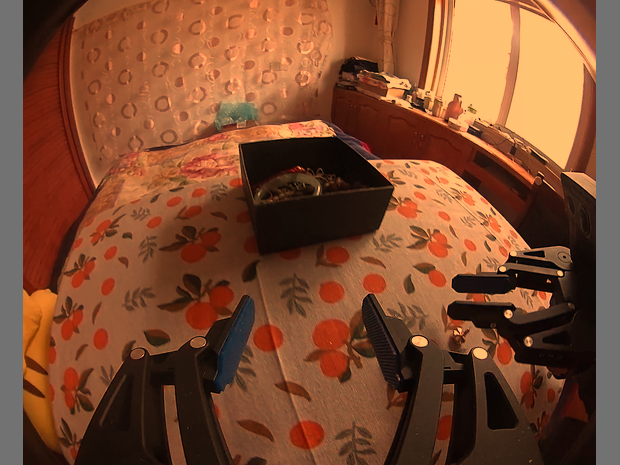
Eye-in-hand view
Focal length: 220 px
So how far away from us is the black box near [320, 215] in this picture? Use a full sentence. In camera coordinates, the black box near [320, 215] has a depth of 18.1 centimetres.
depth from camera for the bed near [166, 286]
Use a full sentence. The bed near [166, 286] has a depth from the camera of 16.1 centimetres.
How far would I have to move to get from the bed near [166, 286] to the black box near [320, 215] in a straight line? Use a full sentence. The straight-line distance between the bed near [166, 286] and the black box near [320, 215] is 14.8 centimetres.
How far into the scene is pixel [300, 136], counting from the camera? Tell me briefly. Pixel [300, 136] sits 119.3 centimetres from the camera.
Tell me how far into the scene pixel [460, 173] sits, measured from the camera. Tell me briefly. The camera's distance to pixel [460, 173] comes out to 105.5 centimetres.
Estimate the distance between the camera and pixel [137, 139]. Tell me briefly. Looking through the camera, pixel [137, 139] is about 132.3 centimetres away.
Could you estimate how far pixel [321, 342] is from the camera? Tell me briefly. Pixel [321, 342] is at a depth of 14.4 centimetres.
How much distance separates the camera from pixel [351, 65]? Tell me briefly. The image puts pixel [351, 65] at a depth of 154.1 centimetres.
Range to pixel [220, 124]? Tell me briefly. Pixel [220, 124] sits 155.7 centimetres from the camera.
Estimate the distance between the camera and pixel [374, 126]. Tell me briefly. Pixel [374, 126] has a depth from the camera of 157.8 centimetres.
